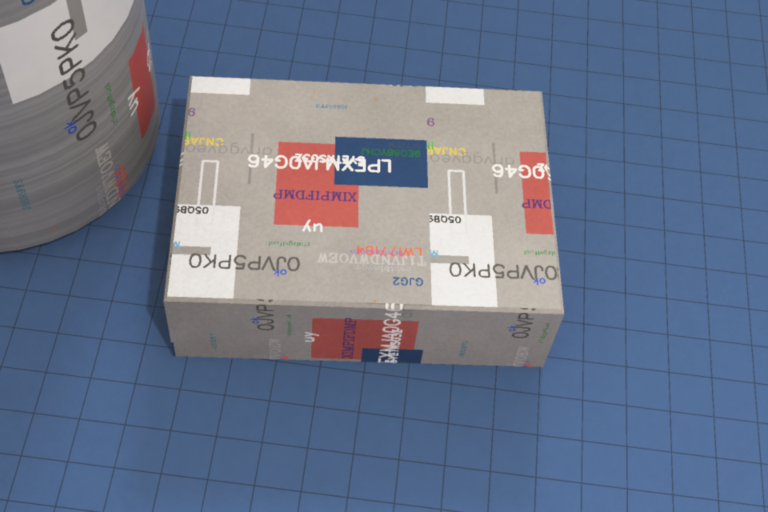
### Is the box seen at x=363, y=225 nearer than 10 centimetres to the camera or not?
no

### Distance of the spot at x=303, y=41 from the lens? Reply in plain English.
The camera is 32.8 centimetres from the spot at x=303, y=41.

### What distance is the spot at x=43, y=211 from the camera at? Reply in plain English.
About 26.9 centimetres from the camera.

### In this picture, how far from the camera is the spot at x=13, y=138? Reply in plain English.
Roughly 24.5 centimetres.

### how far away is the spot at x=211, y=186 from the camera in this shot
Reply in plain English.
Maybe 26.5 centimetres.

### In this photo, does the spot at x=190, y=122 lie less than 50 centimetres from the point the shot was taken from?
yes

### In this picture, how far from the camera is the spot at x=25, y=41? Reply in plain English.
Depth: 22.6 centimetres.

